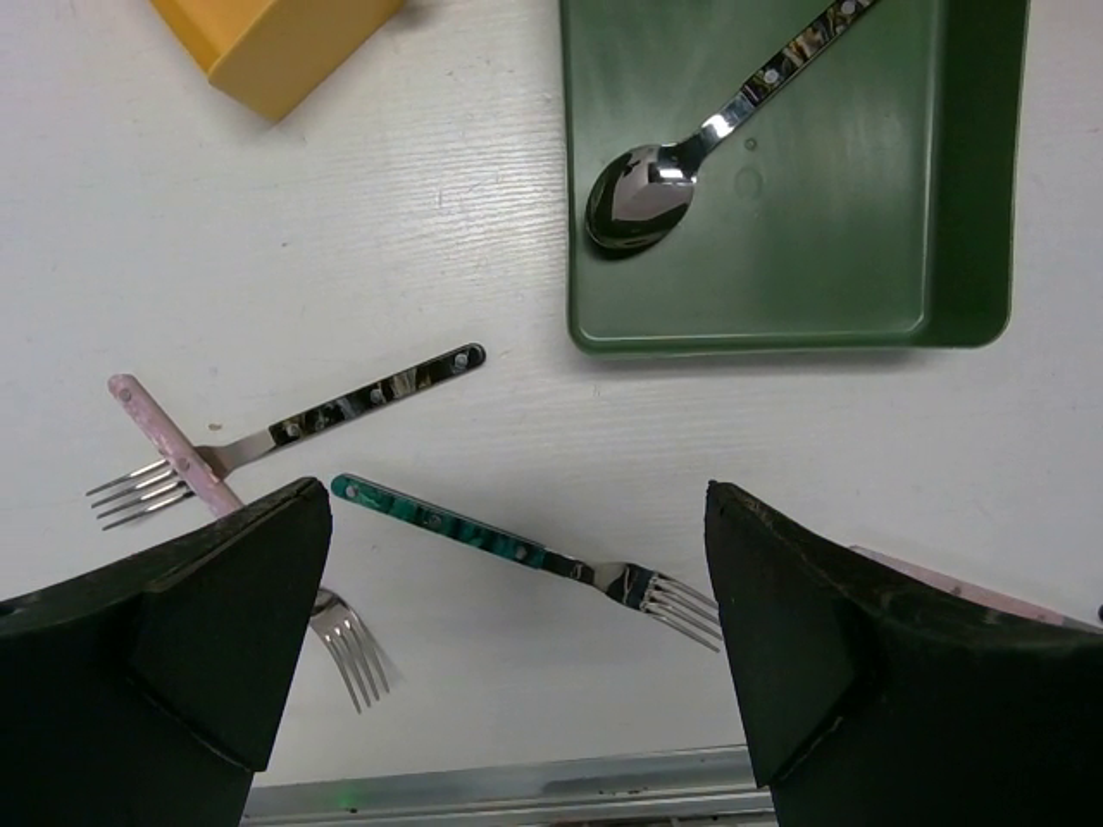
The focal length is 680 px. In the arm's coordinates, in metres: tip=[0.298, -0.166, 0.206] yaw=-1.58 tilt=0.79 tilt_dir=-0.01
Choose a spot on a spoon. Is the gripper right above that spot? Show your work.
Spoon: at (641, 197)
Going straight down, the gripper lands at: (531, 414)
Offset right in the image ≈ 0.050 m
Offset up in the image ≈ 0.101 m
Image right, in the arm's axes = (cos(yaw), sin(yaw)) = (cos(-1.58), sin(-1.58)) = (-0.009, -1.000)
Image up, in the arm's axes = (-sin(yaw), cos(yaw)) = (1.000, -0.009)
Move = offset right · image right + offset up · image up = 0.050 · (-0.009, -1.000) + 0.101 · (1.000, -0.009) = (0.101, -0.051) m
Goal = tip + move = (0.298, -0.166) + (0.101, -0.051) = (0.399, -0.217) m
Distance to move = √(0.101² + (-0.051)²) = 0.113 m
Lined up (within 0.02 m)? 0.113 ≥ 0.02, so no
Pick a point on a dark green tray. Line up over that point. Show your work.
Dark green tray: at (848, 223)
Going straight down, the gripper lands at: (531, 414)
Offset right in the image ≈ 0.154 m
Offset up in the image ≈ 0.094 m
Image right, in the arm's axes = (cos(yaw), sin(yaw)) = (cos(-1.58), sin(-1.58)) = (-0.009, -1.000)
Image up, in the arm's axes = (-sin(yaw), cos(yaw)) = (1.000, -0.009)
Move = offset right · image right + offset up · image up = 0.154 · (-0.009, -1.000) + 0.094 · (1.000, -0.009) = (0.093, -0.155) m
Goal = tip + move = (0.298, -0.166) + (0.093, -0.155) = (0.391, -0.321) m
Distance to move = √(0.093² + (-0.155)²) = 0.181 m
Lined up to begin with (within 0.02 m)? 0.181 ≥ 0.02, so no
